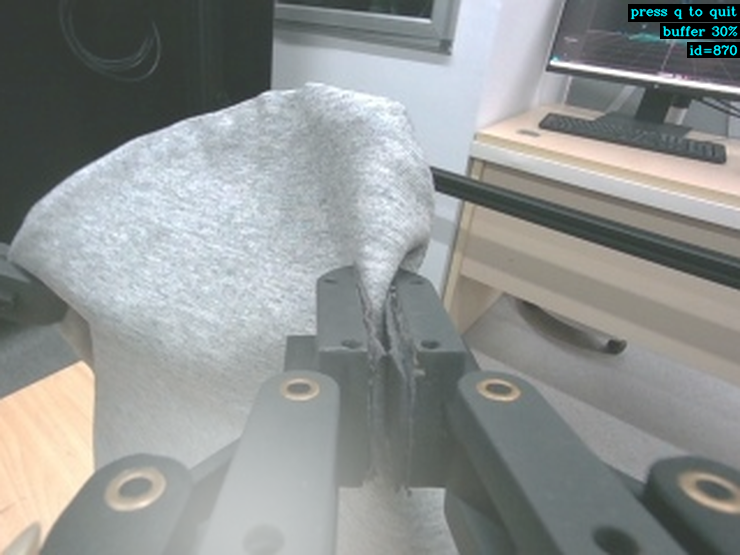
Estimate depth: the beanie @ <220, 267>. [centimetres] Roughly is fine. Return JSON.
{"answer_cm": 14}
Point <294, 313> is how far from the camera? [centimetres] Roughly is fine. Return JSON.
{"answer_cm": 12}
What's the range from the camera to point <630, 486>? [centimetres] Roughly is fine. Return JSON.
{"answer_cm": 6}
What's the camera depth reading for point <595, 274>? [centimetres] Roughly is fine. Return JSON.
{"answer_cm": 129}
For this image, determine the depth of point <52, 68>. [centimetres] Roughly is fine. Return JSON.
{"answer_cm": 121}
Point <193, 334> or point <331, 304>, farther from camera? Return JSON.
{"answer": "point <193, 334>"}
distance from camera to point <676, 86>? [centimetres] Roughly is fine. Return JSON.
{"answer_cm": 138}
